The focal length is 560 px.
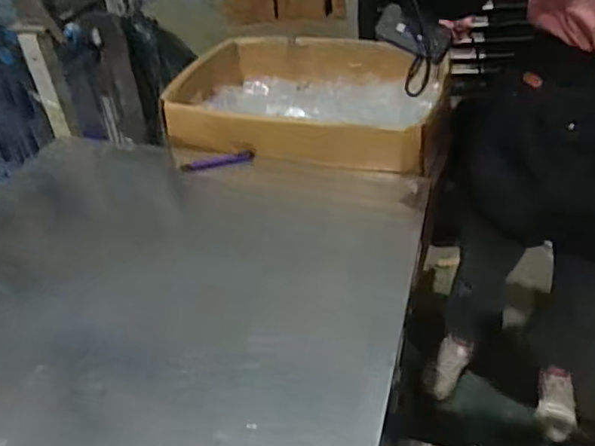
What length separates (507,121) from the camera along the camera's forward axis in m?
1.151

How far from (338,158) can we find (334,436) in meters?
0.671

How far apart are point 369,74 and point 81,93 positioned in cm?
92.9

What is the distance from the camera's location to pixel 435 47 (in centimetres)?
75.0

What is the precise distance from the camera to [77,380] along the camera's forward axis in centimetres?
69.9

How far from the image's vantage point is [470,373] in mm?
1658

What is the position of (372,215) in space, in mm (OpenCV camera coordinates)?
(161, -17, 1192)

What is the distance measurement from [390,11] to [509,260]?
794 mm

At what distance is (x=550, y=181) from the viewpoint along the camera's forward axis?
1.132 metres

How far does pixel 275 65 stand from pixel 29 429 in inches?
40.27

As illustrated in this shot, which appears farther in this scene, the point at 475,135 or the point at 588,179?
the point at 475,135

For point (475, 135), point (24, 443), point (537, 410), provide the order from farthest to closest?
point (537, 410), point (475, 135), point (24, 443)

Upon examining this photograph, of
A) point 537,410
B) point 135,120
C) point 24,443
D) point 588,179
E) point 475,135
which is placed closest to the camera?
point 24,443

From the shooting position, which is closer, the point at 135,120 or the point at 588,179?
the point at 588,179

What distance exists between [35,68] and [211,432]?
3.594 feet

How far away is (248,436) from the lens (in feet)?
2.074

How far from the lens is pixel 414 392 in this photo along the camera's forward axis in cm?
159.6

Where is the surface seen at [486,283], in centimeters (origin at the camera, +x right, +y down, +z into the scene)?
(48.7, 15.6, 141.3)

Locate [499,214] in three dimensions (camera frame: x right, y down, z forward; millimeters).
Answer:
(462, -20, 1257)

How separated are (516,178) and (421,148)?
295 millimetres

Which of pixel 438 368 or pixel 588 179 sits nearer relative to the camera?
pixel 588 179

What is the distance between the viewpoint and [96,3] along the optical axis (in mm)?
1586

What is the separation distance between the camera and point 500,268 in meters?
1.377
